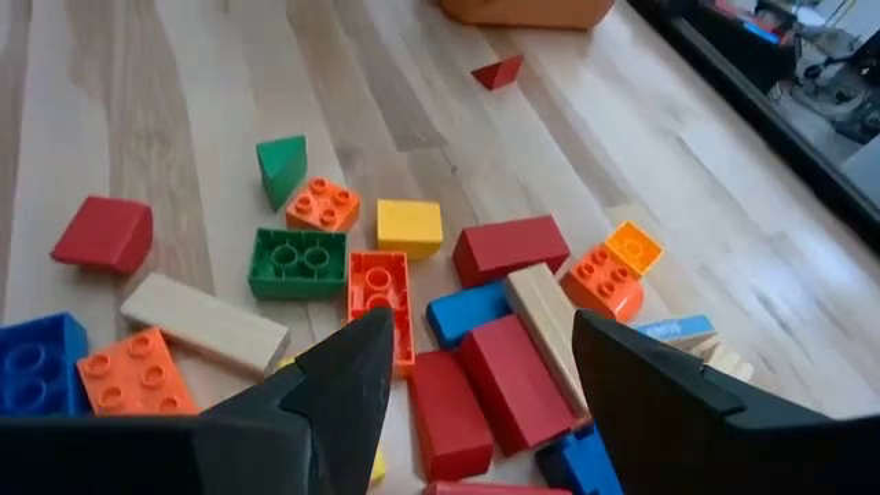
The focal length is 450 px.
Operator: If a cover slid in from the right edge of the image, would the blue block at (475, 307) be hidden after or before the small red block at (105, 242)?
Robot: before
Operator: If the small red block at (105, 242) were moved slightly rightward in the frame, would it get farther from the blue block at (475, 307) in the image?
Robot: no
